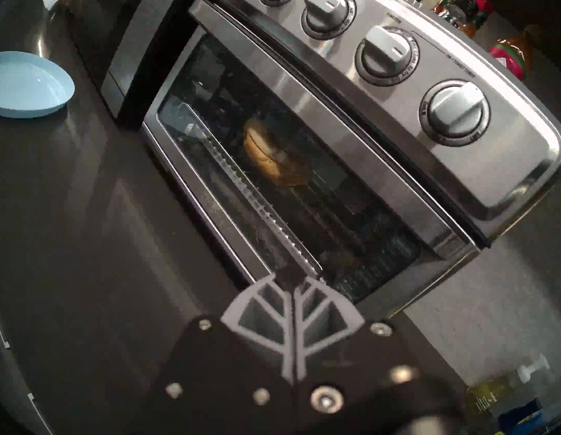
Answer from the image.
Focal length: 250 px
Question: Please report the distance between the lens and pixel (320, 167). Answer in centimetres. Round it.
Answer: 23 cm

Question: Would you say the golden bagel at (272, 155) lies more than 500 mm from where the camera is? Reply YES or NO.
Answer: NO

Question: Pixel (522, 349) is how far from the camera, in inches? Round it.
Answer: 17 in

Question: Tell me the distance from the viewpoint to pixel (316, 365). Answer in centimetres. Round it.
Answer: 6 cm

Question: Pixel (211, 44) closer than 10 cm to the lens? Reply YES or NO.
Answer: NO

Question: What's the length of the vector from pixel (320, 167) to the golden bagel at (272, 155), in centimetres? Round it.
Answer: 6 cm

